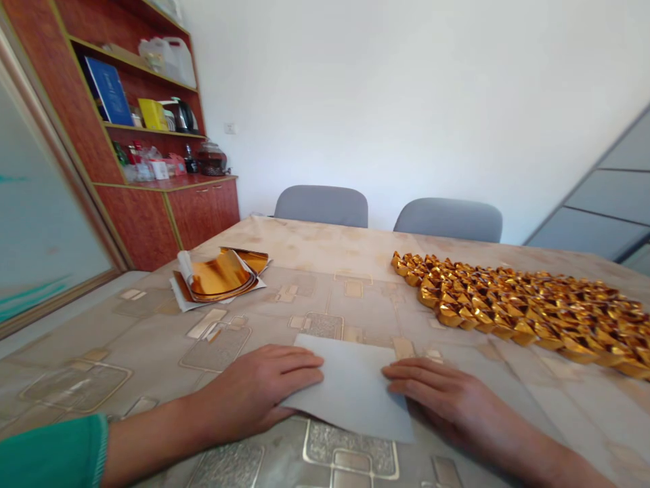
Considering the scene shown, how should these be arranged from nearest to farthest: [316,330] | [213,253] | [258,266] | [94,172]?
[316,330], [258,266], [213,253], [94,172]

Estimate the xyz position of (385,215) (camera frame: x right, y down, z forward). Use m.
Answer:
(0.473, -0.302, 1.707)

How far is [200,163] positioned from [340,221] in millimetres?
1438

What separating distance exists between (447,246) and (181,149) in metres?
1.994

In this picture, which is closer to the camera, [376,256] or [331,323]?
[331,323]

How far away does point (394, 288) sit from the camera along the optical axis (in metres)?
0.478

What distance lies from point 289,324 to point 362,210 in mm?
736

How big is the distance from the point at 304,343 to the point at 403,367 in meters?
0.135

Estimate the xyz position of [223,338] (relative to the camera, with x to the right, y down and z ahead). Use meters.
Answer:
(-0.149, 0.184, 0.310)

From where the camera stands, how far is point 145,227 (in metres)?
1.239

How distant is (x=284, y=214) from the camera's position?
2.896 ft

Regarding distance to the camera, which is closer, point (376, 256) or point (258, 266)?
point (258, 266)

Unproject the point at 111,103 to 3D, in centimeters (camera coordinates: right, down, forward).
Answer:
(-101.9, -89.0, 96.2)

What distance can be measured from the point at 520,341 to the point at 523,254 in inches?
22.58

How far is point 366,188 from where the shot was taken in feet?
5.391

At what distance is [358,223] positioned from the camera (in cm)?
94.3

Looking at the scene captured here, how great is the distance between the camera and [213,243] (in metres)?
0.606

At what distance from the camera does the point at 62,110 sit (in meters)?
0.859

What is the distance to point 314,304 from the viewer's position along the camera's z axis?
1.300ft

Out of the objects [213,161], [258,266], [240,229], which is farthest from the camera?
[213,161]

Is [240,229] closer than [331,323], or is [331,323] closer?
[331,323]

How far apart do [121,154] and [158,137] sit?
0.392 metres

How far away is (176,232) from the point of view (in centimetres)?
122.8
